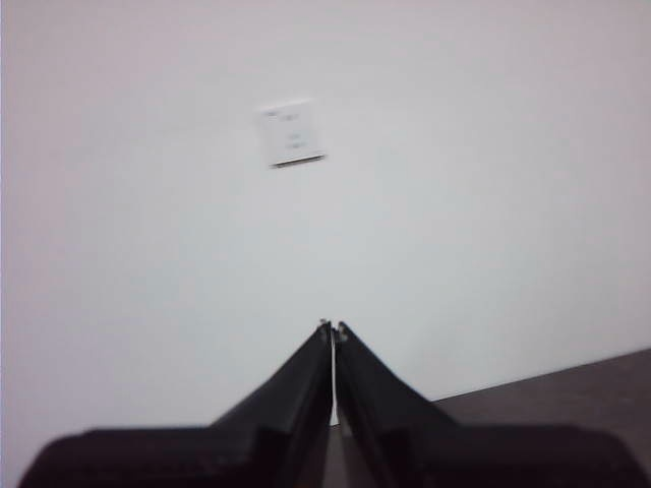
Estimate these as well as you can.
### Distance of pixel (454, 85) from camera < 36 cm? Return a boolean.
false

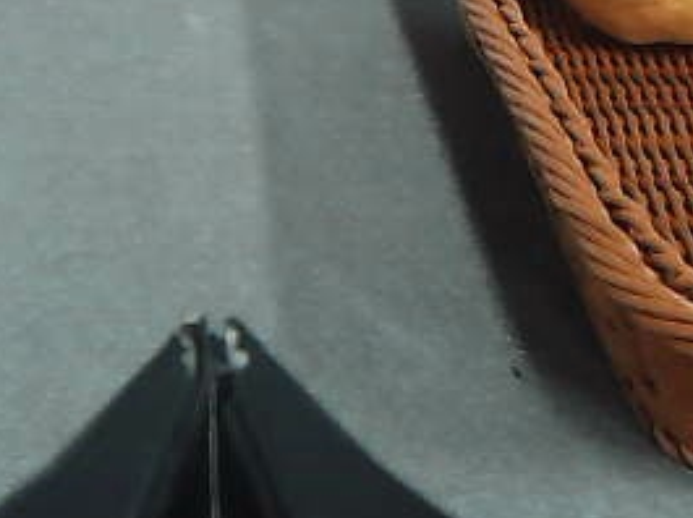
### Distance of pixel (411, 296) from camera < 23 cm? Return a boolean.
false

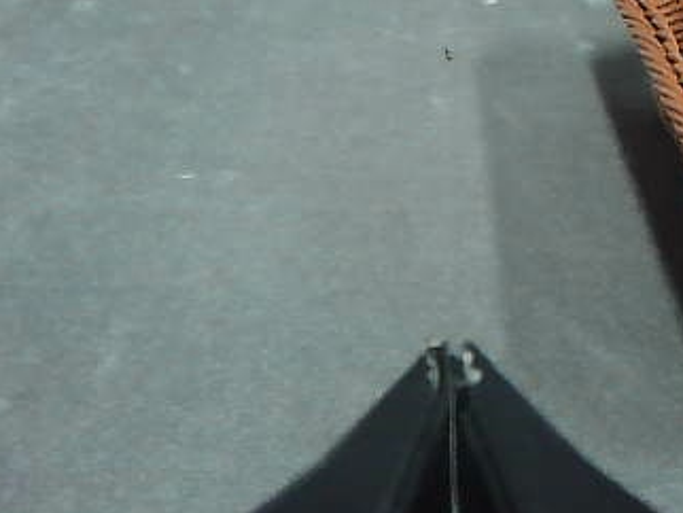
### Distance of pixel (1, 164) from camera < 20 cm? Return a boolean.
false

